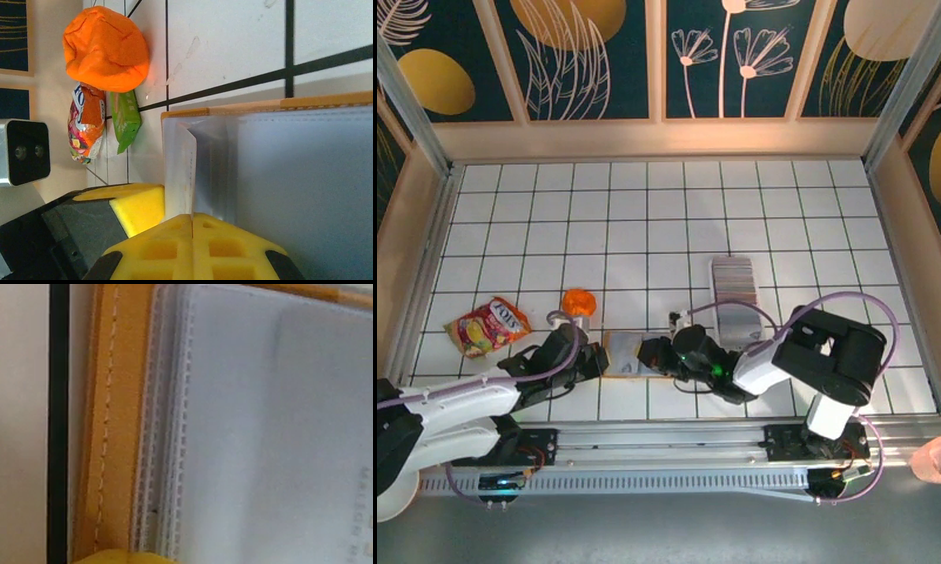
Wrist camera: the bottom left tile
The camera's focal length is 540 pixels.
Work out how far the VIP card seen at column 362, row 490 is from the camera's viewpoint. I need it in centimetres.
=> The camera is 11.8 centimetres from the VIP card seen at column 362, row 490.
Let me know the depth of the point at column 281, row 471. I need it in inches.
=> Depth: 4.1 inches.
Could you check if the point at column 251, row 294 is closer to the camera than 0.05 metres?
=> no
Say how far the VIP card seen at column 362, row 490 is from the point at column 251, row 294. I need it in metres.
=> Estimated: 0.048 metres.
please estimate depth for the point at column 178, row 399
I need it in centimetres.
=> 9.2 centimetres from the camera.
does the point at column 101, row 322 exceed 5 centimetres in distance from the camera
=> yes
